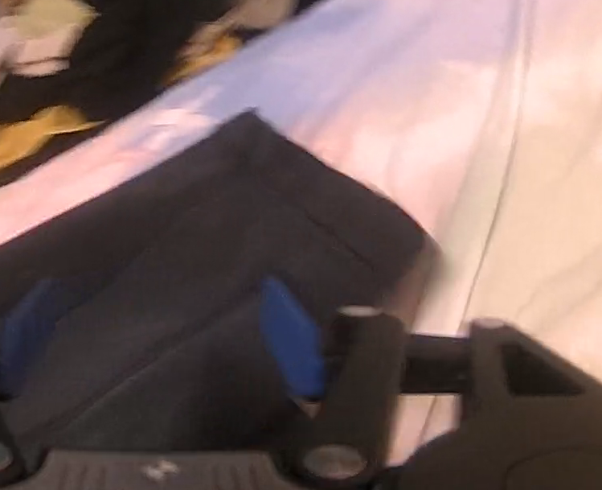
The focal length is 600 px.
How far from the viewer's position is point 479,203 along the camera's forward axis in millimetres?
258

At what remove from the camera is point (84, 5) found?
0.888 metres

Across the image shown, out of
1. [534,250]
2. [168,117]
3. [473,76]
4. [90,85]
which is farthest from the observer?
[90,85]

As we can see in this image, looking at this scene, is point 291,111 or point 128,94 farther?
point 128,94

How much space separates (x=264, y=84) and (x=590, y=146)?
8.84 inches

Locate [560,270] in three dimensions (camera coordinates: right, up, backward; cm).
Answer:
(10.4, -1.4, -22.4)

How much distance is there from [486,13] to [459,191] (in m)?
0.154

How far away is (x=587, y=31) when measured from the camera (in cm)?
30.3

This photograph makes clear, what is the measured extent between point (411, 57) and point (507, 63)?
0.208 ft

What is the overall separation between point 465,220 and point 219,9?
80.4cm

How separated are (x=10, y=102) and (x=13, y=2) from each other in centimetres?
30.4

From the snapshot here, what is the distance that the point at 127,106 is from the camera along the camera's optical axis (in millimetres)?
889

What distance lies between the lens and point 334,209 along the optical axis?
0.226m

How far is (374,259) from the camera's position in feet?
0.679

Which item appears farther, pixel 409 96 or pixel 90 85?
pixel 90 85

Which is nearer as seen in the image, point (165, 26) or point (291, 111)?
point (291, 111)

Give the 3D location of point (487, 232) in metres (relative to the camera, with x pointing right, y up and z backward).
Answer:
(0.080, 0.003, -0.247)

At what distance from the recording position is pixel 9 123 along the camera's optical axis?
94.6 cm

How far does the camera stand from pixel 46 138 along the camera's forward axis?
0.908 meters

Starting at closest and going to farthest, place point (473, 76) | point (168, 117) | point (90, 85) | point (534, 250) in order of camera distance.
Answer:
1. point (534, 250)
2. point (473, 76)
3. point (168, 117)
4. point (90, 85)

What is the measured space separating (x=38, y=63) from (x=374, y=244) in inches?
33.99

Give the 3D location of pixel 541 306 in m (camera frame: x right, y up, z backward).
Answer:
(0.093, -0.026, -0.218)

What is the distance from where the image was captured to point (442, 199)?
0.883 feet
